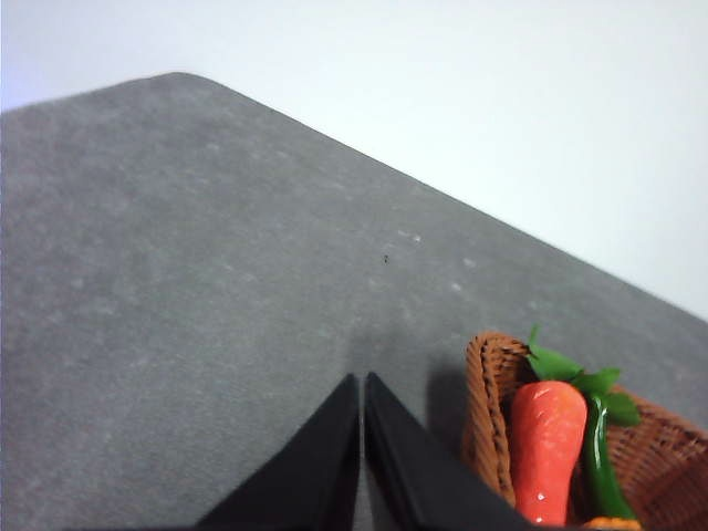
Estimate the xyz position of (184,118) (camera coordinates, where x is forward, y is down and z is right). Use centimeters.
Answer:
(56.6, -16.4, -20.6)

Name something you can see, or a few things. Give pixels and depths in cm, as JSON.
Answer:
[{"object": "basket", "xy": [492, 408], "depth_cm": 26.1}]

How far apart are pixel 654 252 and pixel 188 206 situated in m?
0.67

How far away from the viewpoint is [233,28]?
0.68 metres

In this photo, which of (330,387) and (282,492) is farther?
(330,387)

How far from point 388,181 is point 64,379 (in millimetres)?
510

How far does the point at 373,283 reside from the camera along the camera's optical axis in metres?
0.45

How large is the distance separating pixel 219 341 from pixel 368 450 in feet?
0.73

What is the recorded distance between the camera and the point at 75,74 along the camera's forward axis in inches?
29.31

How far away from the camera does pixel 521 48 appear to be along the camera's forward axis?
25.49 inches

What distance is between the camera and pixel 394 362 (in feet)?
1.21

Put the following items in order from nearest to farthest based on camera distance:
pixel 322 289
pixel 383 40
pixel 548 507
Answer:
pixel 548 507 → pixel 322 289 → pixel 383 40

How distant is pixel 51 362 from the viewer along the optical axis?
0.827 feet

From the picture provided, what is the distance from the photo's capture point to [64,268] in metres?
0.31

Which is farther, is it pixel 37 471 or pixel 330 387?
pixel 330 387

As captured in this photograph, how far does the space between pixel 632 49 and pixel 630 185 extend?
7.13 inches

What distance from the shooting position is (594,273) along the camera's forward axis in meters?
0.75

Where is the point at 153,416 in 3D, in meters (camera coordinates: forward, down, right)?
(0.252, 0.076, -0.107)
